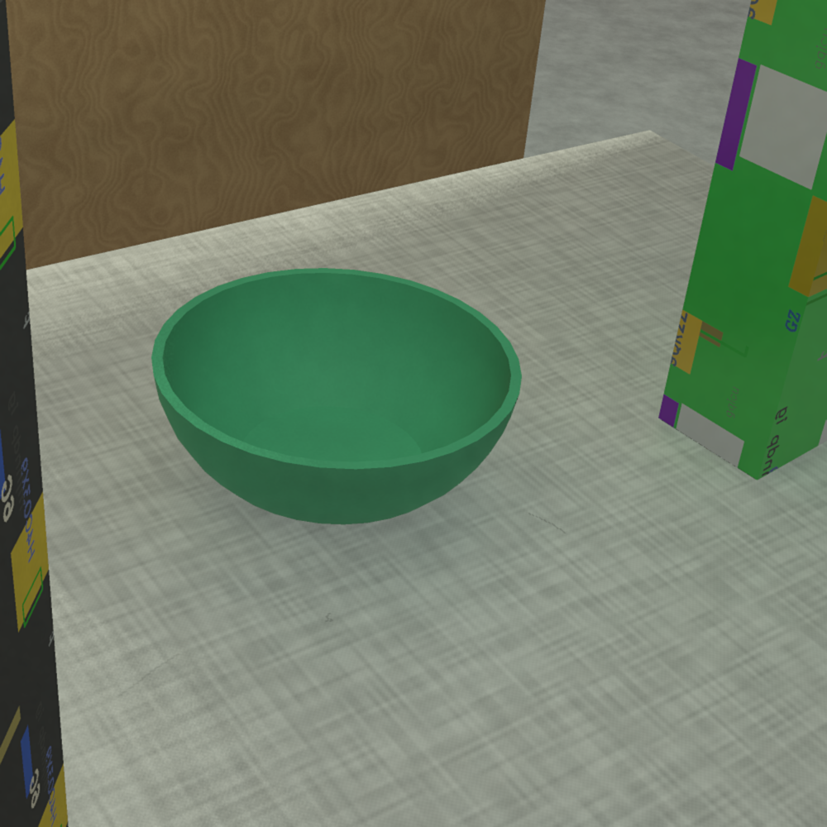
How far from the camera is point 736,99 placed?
1.286ft

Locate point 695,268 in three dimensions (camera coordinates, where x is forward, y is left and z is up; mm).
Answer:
(422, -83, 43)

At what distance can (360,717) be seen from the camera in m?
0.339

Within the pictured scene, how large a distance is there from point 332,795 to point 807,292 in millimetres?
189

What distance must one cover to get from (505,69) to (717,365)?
0.324 m

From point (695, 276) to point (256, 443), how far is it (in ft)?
0.453

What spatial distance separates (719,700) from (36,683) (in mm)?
177

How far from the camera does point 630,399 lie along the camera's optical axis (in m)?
0.463

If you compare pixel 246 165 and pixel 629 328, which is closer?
pixel 629 328

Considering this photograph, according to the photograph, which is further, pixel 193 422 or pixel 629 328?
pixel 629 328

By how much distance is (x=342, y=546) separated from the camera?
0.390 m

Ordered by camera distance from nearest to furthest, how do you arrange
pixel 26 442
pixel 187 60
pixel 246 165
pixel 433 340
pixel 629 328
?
pixel 26 442, pixel 433 340, pixel 629 328, pixel 187 60, pixel 246 165

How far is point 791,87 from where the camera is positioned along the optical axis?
1.238 ft

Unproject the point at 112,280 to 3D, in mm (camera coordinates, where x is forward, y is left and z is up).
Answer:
(497, 104, 46)

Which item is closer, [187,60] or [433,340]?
[433,340]

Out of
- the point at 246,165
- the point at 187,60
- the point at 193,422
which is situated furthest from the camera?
the point at 246,165

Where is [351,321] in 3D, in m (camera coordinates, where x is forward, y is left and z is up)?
(0.440, 0.019, 0.028)

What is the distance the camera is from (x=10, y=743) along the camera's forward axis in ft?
0.779

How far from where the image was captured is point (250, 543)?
0.388 metres

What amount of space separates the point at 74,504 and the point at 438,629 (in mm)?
108

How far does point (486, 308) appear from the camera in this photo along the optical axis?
503mm

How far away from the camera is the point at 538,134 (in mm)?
2722

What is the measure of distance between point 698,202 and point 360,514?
10.93 inches
